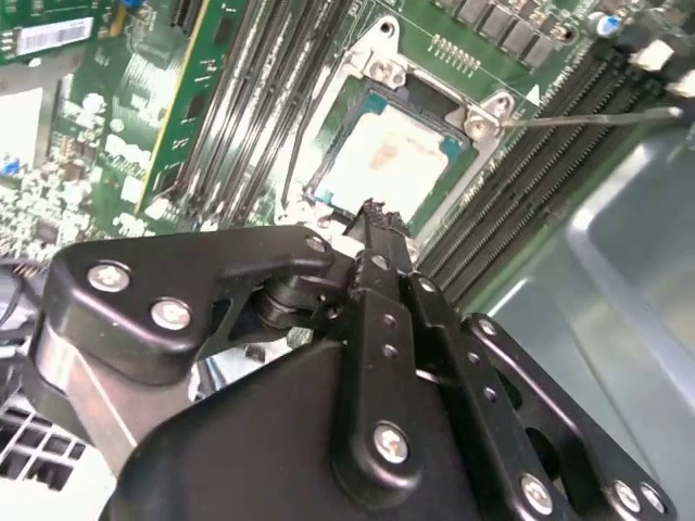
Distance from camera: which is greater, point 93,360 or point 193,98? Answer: point 193,98
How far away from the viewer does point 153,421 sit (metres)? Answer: 0.06 m
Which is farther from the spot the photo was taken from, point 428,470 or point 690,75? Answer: point 690,75
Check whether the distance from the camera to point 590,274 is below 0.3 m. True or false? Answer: true
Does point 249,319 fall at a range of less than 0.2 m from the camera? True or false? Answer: true
